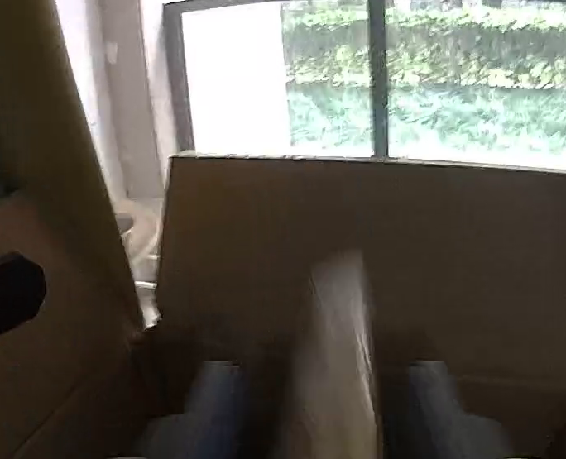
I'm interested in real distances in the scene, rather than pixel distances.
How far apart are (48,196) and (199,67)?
1673 mm

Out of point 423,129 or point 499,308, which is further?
point 423,129

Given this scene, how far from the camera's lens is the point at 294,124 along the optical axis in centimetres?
181.5

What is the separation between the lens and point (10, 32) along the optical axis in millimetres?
213

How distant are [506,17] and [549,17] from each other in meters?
0.147

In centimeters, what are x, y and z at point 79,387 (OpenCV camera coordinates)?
(-11.9, 9.0, 26.8)

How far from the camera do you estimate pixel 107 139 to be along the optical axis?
185.1cm

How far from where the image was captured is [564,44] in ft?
4.597

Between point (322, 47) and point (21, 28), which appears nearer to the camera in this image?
point (21, 28)

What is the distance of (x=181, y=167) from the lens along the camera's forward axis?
0.329 metres

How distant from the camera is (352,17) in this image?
1.585 m

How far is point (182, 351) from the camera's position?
32.1 cm

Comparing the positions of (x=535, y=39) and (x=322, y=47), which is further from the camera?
(x=322, y=47)

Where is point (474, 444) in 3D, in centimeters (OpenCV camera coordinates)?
(3.5, 4.0, 8.4)

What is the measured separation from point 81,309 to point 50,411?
0.207 ft

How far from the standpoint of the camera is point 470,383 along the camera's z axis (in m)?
0.254

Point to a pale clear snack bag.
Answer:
(333, 435)

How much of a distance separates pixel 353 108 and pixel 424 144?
0.276 m
